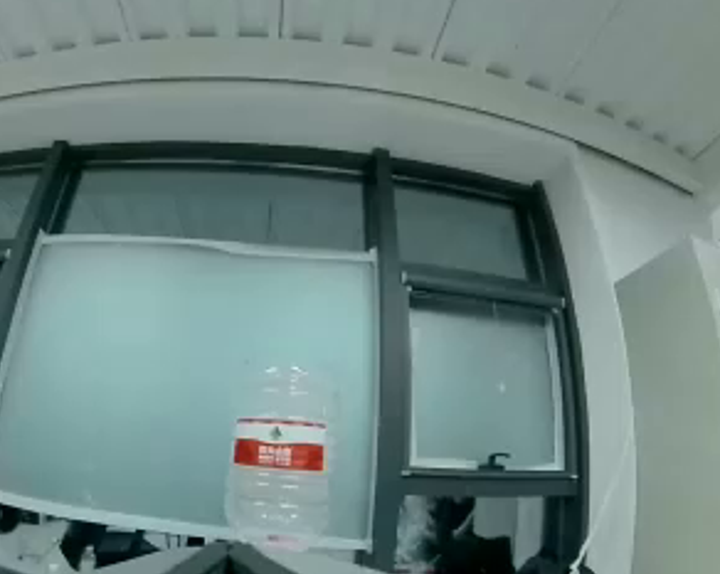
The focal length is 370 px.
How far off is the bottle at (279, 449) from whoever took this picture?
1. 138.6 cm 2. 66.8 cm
2
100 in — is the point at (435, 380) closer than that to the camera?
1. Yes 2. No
1
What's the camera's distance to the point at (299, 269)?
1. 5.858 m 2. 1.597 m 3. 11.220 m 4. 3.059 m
2
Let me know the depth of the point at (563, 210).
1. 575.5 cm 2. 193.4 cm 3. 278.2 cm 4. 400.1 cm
2
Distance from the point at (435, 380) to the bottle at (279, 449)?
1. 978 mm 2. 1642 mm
1
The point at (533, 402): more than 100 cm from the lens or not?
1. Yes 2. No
1
